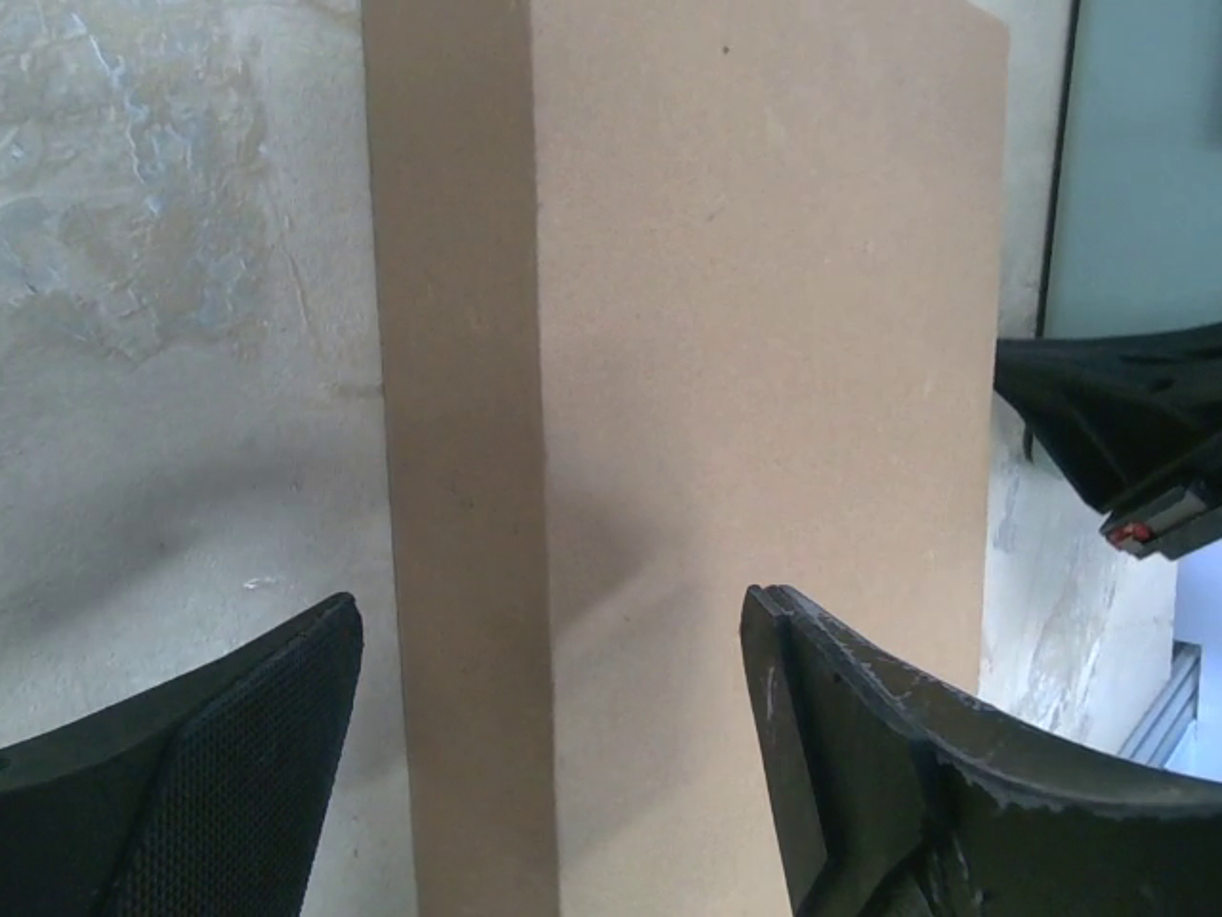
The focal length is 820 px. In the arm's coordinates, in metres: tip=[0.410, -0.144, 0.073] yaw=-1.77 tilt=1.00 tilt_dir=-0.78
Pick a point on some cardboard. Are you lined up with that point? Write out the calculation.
Cardboard: pixel (688, 180)
Spot straight below the gripper: (541, 594)
Offset right in the picture ≈ 0.029 m
Offset up in the picture ≈ 0.079 m
Picture right, in the arm's axes = (cos(yaw), sin(yaw)) = (cos(-1.77), sin(-1.77)) = (-0.198, -0.980)
Picture up, in the arm's axes = (-sin(yaw), cos(yaw)) = (0.980, -0.198)
Move = offset right × picture right + offset up × picture up = 0.029 × (-0.198, -0.980) + 0.079 × (0.980, -0.198) = (0.072, -0.044) m
New position = tip + move = (0.410, -0.144) + (0.072, -0.044) = (0.482, -0.188) m
Distance to move = √(0.072² + (-0.044)²) = 0.084 m
Lined up (within 0.02 m)? 0.084 ≥ 0.02, so no
